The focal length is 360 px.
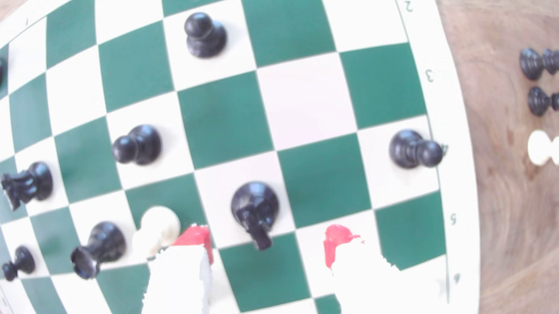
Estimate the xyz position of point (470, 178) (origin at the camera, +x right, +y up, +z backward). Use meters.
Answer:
(0.093, -0.008, -0.170)

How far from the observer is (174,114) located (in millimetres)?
154

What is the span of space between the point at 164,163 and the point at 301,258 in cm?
7.8

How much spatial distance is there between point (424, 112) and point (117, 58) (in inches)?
6.02

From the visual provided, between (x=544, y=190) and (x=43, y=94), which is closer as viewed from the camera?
(x=43, y=94)

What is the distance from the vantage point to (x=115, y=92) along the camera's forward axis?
150 mm

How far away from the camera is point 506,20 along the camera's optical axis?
0.540 ft

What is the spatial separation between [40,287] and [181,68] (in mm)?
163

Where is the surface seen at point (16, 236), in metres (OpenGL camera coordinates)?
(-0.174, -0.046, -0.150)

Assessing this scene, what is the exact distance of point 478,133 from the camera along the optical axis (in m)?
0.17

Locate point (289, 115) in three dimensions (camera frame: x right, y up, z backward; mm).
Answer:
(-2, 22, -159)

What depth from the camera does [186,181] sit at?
0.16m

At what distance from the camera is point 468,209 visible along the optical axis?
0.17 meters

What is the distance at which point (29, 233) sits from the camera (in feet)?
0.50

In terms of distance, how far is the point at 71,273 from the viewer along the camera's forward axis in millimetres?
157

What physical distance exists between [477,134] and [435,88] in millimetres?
37

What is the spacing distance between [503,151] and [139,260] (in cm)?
20.5

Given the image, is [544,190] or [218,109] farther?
[544,190]

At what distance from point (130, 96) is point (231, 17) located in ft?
0.20

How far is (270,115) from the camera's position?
0.16 meters
